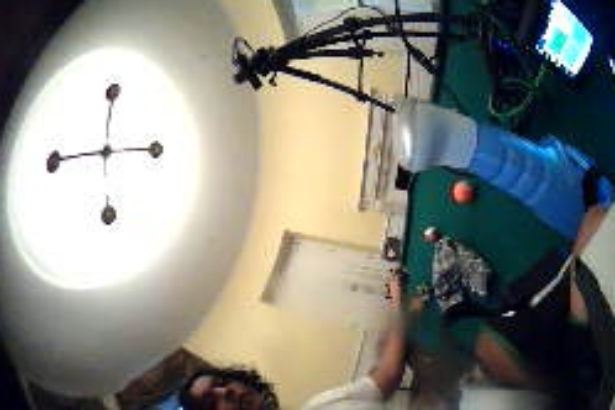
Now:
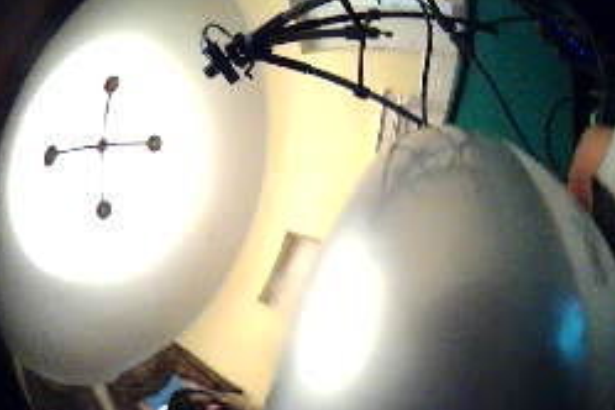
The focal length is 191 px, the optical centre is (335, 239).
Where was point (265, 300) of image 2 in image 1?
[268, 299]
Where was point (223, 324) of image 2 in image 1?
[228, 325]
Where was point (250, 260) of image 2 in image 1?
[251, 261]
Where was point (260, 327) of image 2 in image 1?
[265, 325]
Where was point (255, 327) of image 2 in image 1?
[260, 325]
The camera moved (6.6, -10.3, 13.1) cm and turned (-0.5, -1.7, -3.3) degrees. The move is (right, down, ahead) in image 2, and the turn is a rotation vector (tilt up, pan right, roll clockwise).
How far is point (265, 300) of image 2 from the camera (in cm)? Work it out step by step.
Match in image 1: (268, 299)
Lens distortion: small
Without the rotation = (268, 299) rotated by (0.5, 1.7, 3.3) degrees = (271, 293)
Shift in y = 293 - 300 = -7 px, too small to triangulate
Depth by eye ≈ 338.4 cm
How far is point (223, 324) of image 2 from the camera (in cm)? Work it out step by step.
Match in image 1: (228, 325)
Lens distortion: too large to triangulate
Depth by eye ≈ 290.9 cm
